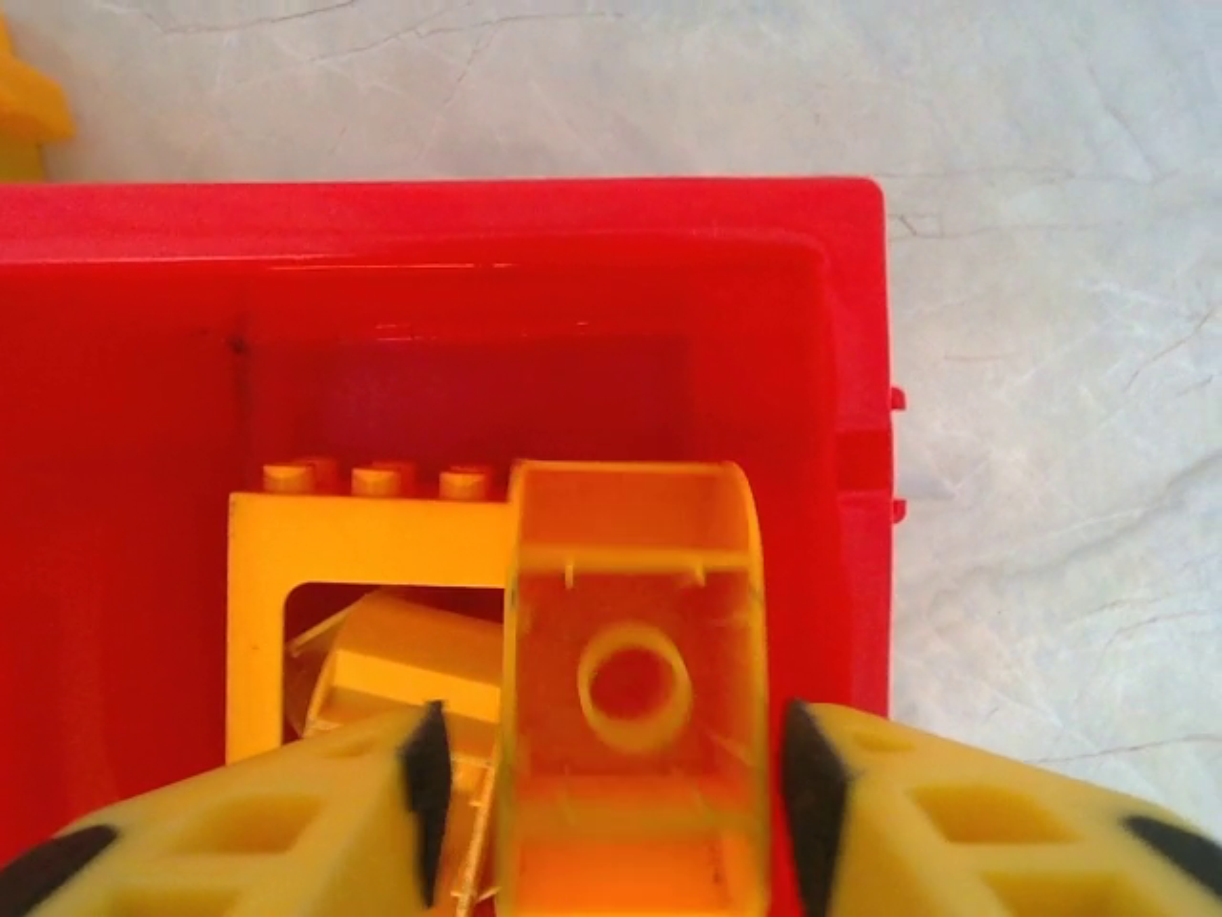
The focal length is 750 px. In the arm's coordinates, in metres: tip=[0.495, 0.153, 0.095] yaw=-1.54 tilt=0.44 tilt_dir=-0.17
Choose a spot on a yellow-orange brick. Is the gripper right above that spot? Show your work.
Yellow-orange brick: pixel (634, 669)
Spot straight below the gripper: (607, 715)
Offset right in the picture ≈ 0.004 m
Offset up in the picture ≈ 0.006 m
Picture right, in the arm's axes = (cos(yaw), sin(yaw)) = (cos(-1.54), sin(-1.54)) = (0.031, -1.000)
Picture up, in the arm's axes = (-sin(yaw), cos(yaw)) = (1.000, 0.031)
Move = offset right × picture right + offset up × picture up = 0.004 × (0.031, -1.000) + 0.006 × (1.000, 0.031) = (0.006, -0.004) m
Target = tip + move = (0.495, 0.153) + (0.006, -0.004) = (0.501, 0.149) m
Length of the move = √(0.006² + (-0.004)²) = 0.007 m
Lined up (within 0.02 m)? 0.007 < 0.02, so yes
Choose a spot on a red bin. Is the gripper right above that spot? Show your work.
Red bin: pixel (575, 251)
Spot straight below the gripper: (607, 715)
Offset right in the picture ≈ -0.004 m
Offset up in the picture ≈ 0.060 m
Picture right, in the arm's axes = (cos(yaw), sin(yaw)) = (cos(-1.54), sin(-1.54)) = (0.031, -1.000)
Picture up, in the arm's axes = (-sin(yaw), cos(yaw)) = (1.000, 0.031)
Move = offset right × picture right + offset up × picture up = -0.004 × (0.031, -1.000) + 0.060 × (1.000, 0.031) = (0.060, 0.006) m
Target = tip + move = (0.495, 0.153) + (0.060, 0.006) = (0.555, 0.159) m
Length of the move = √(0.060² + 0.006²) = 0.060 m
Lined up (within 0.02 m)? 0.060 ≥ 0.02, so no
